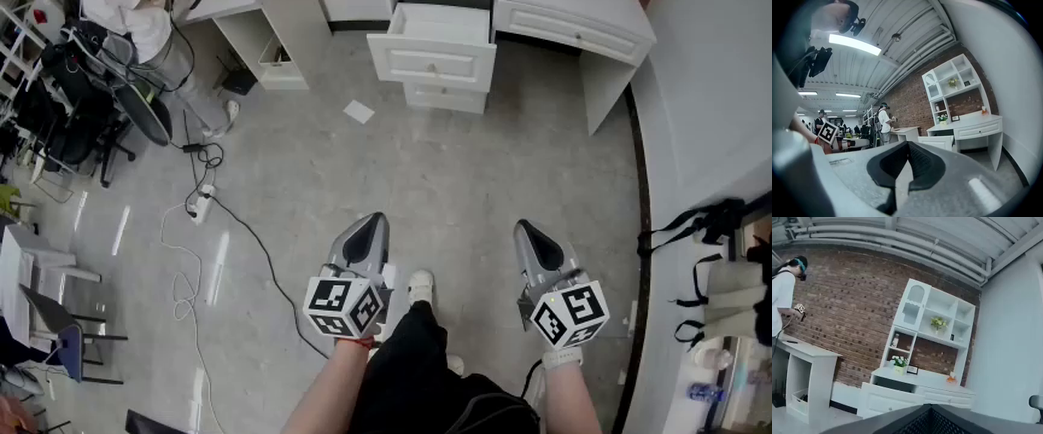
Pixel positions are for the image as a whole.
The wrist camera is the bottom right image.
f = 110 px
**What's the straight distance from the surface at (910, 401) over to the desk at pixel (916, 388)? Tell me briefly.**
Roughly 0.30 m in a straight line.

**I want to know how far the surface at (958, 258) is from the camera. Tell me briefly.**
Estimated at 1.54 m.

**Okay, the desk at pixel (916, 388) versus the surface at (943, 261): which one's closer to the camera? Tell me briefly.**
Pretty sure it's the desk at pixel (916, 388).

